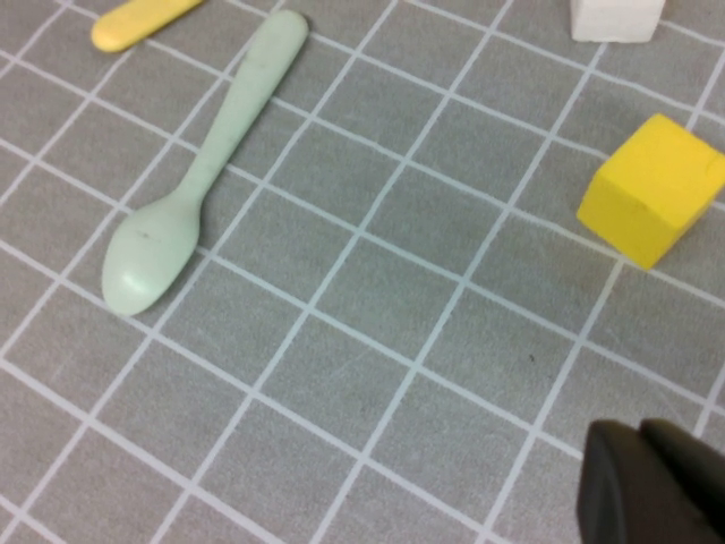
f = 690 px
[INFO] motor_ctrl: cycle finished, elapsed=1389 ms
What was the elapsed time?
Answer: 1389 ms
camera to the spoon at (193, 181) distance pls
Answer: In this image, the depth of the spoon at (193, 181) is roughly 29.2 cm.
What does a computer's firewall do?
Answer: Filters network traffic
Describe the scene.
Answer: A pale green spoon and a yellow block rest on a grey surface marked with a white grid. Part of a yellow object and part of a white object show at the top edge. Dark gripper fingers are visible at the bottom right.
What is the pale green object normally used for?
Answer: It is used for eating, scooping or stirring food.
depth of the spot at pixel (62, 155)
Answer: From the lens, the spot at pixel (62, 155) is about 30.9 cm away.
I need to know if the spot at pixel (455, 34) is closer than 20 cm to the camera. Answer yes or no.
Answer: No.
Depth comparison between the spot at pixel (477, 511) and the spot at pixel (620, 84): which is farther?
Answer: Looking at the spot at pixel (477, 511) and the spot at pixel (620, 84), the one further back is the spot at pixel (620, 84).
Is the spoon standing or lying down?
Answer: Lying down
